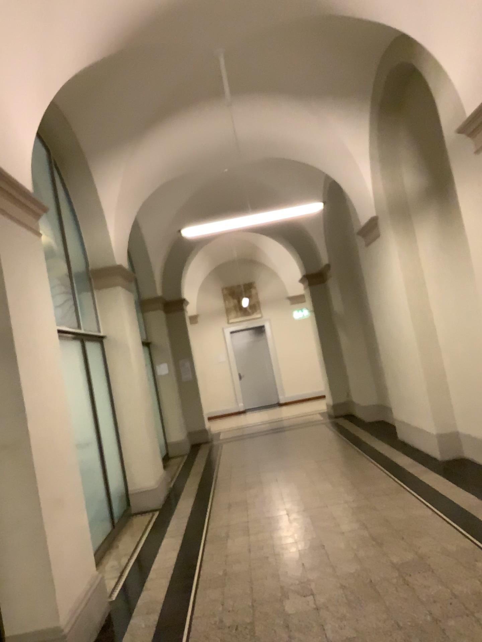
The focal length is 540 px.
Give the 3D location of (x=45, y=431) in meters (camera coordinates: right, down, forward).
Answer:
(-1.23, 0.74, 3.40)

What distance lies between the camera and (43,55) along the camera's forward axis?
3824 mm

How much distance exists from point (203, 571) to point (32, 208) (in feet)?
9.79

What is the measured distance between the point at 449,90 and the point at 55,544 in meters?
4.30

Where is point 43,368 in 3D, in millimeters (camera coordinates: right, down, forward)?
(-1261, 350, 3445)

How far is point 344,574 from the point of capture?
368 centimetres

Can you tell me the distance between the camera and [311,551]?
4.16m

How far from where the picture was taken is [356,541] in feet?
13.7

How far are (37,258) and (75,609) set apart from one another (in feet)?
7.26

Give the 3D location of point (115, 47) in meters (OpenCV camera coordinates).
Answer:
(-1.14, -2.45, 4.96)

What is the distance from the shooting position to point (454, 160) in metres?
4.48

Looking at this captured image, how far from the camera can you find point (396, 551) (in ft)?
12.7

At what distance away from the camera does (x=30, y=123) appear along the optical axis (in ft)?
12.4

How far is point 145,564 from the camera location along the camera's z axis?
453 cm

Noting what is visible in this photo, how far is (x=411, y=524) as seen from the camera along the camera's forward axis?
14.2 feet

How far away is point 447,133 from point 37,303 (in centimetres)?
347
